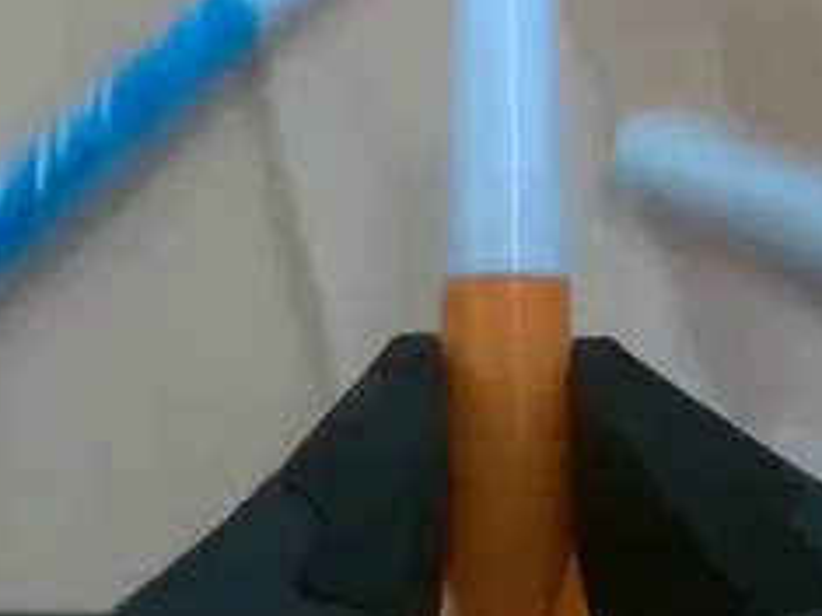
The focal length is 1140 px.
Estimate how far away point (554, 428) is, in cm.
9.7
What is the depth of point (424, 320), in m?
0.145
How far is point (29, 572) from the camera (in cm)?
13.5
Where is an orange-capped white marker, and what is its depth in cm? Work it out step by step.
Pixel: (512, 558)
Opposite edges: (449, 263), (565, 258)
Size in the image = √((565 - 449)² + (263 - 258)²) = 116 px
Real size ≈ 1.0 cm
Depth = focal length · real size / size in the image = 1140 · 1.0 / 116 = 9.8 cm
